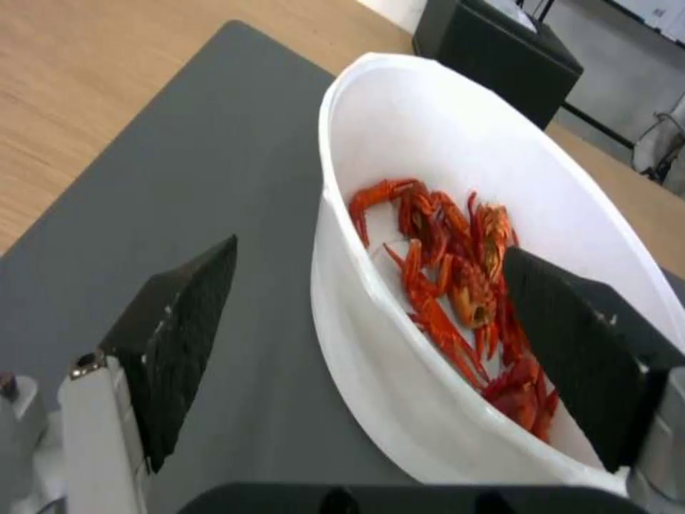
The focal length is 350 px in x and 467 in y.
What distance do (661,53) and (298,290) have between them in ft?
11.267

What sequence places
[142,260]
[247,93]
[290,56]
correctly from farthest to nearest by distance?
[290,56], [247,93], [142,260]

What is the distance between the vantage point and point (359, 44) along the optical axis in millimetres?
482

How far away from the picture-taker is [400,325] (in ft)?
0.434

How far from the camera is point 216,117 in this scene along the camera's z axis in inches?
11.42

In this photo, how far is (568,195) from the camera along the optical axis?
10.15 inches

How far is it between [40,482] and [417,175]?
0.266 m

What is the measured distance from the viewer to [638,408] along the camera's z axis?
0.075 meters

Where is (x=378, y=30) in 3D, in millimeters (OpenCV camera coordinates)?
(60, -271, 540)

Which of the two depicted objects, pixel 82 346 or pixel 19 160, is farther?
pixel 19 160

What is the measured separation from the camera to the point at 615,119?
2750 mm

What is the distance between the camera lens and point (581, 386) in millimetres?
90

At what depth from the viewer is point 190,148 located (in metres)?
0.262

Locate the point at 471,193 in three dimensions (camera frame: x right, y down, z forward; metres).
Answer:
(0.108, -0.042, 0.284)

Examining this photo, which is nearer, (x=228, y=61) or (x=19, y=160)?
(x=19, y=160)

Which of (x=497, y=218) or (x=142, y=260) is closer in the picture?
(x=142, y=260)

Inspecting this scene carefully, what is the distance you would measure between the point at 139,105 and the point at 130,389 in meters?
0.246

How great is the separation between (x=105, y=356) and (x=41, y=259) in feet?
0.497

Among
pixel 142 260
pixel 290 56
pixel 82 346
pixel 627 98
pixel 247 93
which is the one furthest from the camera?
pixel 627 98

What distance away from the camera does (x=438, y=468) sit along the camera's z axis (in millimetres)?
165

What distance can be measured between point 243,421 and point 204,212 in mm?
113

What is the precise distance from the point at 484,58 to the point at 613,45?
290.4 cm

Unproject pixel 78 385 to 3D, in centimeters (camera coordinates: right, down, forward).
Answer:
(-5.3, 1.9, 7.0)
